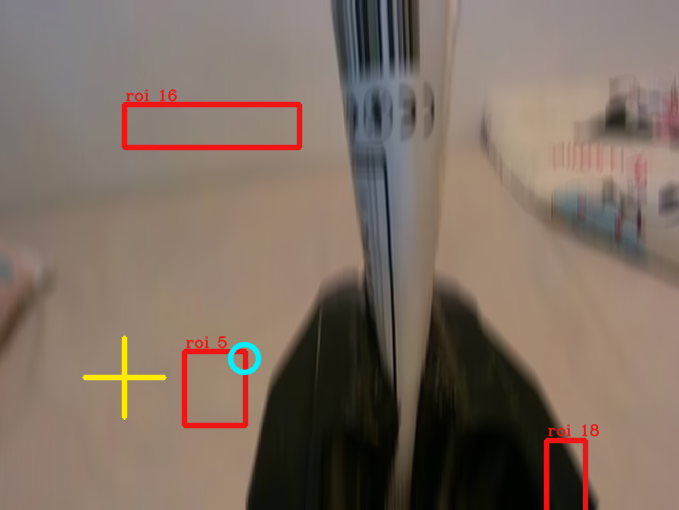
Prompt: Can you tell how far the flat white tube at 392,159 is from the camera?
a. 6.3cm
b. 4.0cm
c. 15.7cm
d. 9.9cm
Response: a. 6.3cm

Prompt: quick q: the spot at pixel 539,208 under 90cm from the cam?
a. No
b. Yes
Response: b. Yes

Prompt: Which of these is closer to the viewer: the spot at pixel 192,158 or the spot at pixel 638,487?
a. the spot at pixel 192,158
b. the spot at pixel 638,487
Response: b. the spot at pixel 638,487

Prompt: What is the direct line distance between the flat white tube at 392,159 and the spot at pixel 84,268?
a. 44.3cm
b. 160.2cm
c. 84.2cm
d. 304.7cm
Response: c. 84.2cm

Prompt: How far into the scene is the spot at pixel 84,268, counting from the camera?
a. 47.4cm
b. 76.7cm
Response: b. 76.7cm

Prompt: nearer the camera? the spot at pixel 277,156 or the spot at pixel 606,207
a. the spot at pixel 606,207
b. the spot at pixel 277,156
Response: a. the spot at pixel 606,207

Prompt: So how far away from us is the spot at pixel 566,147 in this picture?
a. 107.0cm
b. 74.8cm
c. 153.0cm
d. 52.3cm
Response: b. 74.8cm

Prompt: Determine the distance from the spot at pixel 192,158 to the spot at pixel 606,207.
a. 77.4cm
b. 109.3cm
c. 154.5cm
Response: a. 77.4cm

